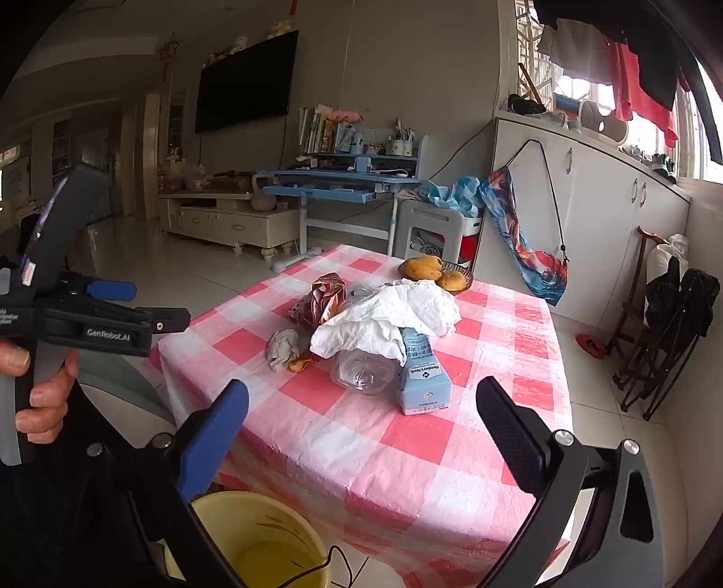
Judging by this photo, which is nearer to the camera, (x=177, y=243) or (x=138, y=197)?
(x=177, y=243)

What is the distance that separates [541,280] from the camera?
1.084 m

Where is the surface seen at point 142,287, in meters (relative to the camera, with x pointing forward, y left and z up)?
(1.277, 1.312, 0.091)

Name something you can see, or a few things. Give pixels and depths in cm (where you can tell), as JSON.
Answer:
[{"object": "clear plastic bottle", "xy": [361, 367]}, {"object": "carton", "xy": [422, 376], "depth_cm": 23.8}, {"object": "bucket", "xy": [253, 534]}, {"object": "white plastic bag", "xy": [393, 317], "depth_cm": 27.2}, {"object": "tissue", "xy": [284, 346], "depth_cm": 32.1}]

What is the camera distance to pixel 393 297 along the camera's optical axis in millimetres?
284

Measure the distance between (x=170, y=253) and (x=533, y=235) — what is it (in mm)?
2361

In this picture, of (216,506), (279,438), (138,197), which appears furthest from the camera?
(138,197)

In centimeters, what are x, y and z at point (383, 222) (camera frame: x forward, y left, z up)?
(155.4, -12.2, 45.8)

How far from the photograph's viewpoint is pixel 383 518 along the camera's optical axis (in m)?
0.168

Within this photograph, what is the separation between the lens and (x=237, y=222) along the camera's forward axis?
64.46 inches

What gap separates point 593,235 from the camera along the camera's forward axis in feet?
3.066

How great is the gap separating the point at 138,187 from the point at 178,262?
92.95 inches

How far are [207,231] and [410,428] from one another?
6.850 ft

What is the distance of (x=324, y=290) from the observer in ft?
0.952

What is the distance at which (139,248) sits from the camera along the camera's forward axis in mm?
1863

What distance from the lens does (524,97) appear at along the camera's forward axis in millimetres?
1095

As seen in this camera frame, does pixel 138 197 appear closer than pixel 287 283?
No

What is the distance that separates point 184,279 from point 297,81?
4.895 feet
